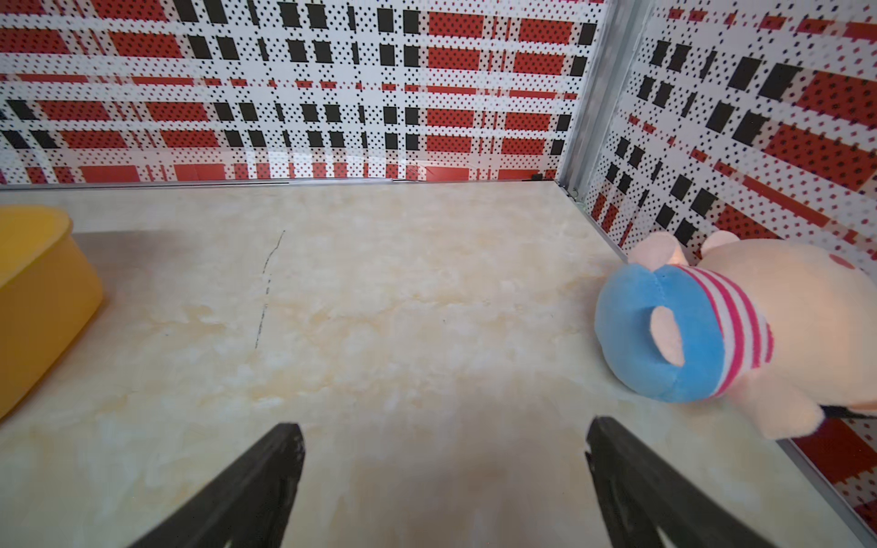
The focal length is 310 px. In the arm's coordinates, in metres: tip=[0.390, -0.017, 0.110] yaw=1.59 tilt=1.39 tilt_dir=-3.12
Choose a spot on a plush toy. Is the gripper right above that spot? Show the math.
Plush toy: at (756, 326)
Where the gripper would land: (434, 546)
Gap right in the image ≈ 0.186 m
Gap up in the image ≈ 0.082 m
Image right, in the arm's axes = (cos(yaw), sin(yaw)) = (cos(1.59), sin(1.59)) = (-0.019, 1.000)
Image up, in the arm's axes = (-sin(yaw), cos(yaw)) = (-1.000, -0.019)
Move = gap right · image right + gap up · image up = 0.186 · (-0.019, 1.000) + 0.082 · (-1.000, -0.019) = (-0.086, 0.184) m
Goal = tip + move = (0.390, -0.017) + (-0.086, 0.184) = (0.304, 0.167) m
Distance to move = √((-0.086)² + 0.184²) = 0.203 m
Lined up (within 0.02 m)? 0.203 ≥ 0.02, so no
